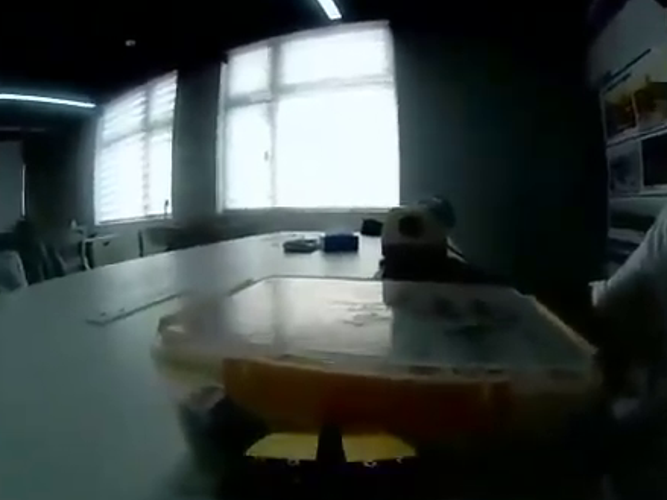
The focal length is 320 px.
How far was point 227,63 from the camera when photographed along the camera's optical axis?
10.029ft

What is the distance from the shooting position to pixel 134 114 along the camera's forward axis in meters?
3.459

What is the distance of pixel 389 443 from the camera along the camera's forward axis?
0.303 ft

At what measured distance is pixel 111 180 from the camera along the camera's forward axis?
3.715 metres

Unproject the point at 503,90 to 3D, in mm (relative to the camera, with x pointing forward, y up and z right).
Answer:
(2230, 1389, 1423)

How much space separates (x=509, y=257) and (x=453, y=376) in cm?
271.3

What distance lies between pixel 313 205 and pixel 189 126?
176.0 cm

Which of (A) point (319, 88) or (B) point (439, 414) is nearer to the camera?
(B) point (439, 414)

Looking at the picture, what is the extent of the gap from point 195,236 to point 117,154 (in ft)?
6.377

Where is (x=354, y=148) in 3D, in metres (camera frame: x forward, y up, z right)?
(2.773, 0.906, 0.184)

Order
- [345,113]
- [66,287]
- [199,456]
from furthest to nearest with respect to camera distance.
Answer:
[345,113]
[66,287]
[199,456]

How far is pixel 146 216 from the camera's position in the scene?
3508 mm

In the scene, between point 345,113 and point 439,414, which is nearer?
point 439,414

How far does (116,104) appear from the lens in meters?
3.579

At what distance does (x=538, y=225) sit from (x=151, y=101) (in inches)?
177.22

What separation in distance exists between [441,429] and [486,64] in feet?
9.836

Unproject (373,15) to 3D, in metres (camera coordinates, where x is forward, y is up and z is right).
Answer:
(2.476, 2.247, 0.357)

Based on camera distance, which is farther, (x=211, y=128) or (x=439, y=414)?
(x=211, y=128)

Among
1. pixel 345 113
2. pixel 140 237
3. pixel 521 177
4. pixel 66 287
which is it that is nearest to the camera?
pixel 66 287

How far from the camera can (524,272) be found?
2.403 metres

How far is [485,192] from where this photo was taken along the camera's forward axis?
2.421 metres

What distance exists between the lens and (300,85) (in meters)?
2.839

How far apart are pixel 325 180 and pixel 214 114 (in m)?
1.449
